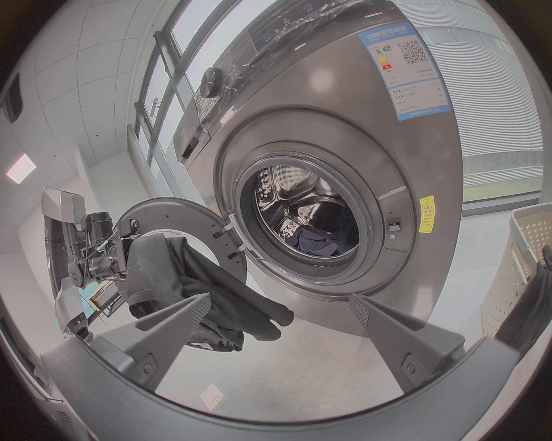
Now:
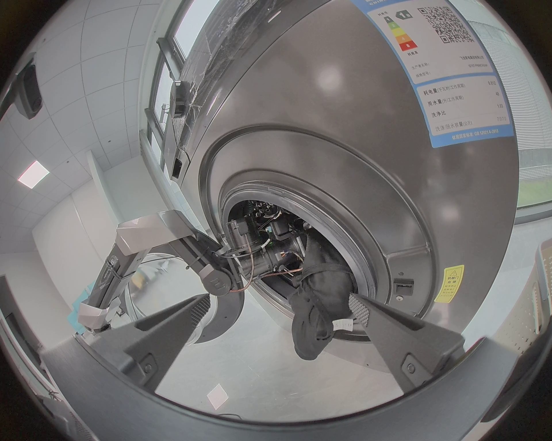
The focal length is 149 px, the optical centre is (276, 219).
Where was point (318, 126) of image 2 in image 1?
[333, 109]
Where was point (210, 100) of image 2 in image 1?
[247, 86]
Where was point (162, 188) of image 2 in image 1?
[147, 180]
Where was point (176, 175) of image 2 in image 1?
[187, 155]
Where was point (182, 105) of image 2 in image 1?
[215, 87]
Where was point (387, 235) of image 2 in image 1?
[376, 180]
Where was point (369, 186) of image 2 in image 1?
[363, 146]
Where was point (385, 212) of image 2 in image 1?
[374, 163]
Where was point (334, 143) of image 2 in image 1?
[342, 119]
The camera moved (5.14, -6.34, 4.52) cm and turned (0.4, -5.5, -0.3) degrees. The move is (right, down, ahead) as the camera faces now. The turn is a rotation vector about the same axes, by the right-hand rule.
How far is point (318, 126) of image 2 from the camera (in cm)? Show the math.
Match in image 1: (333, 109)
Lens distortion: too large to triangulate
Depth ≈ 9.5 cm
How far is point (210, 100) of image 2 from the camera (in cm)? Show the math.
Match in image 1: (247, 86)
Lens distortion: too large to triangulate
Depth ≈ 13.4 cm
